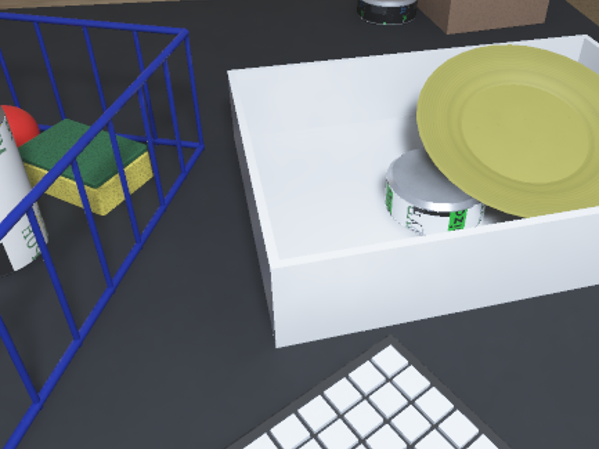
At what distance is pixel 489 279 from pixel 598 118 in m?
0.21

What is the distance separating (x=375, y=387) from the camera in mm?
374

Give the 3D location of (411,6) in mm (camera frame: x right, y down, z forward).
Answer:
(153, -299, 791)

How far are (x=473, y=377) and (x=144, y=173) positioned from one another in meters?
0.33

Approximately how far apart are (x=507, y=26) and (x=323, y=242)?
19.69 inches

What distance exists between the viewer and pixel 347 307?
1.325ft

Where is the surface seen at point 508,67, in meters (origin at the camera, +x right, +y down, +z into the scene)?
(0.195, -0.146, 0.538)

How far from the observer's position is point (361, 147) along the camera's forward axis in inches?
22.94

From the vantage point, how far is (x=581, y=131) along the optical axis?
506 millimetres

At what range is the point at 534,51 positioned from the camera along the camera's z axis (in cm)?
54.1

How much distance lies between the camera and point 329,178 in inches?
21.50

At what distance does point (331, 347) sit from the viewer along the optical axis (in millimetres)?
415

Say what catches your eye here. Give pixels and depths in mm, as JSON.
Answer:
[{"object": "can", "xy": [428, 196], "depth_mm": 469}, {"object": "plate", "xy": [529, 130], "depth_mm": 508}]

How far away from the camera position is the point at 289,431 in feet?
1.16

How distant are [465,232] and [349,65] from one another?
25.1cm
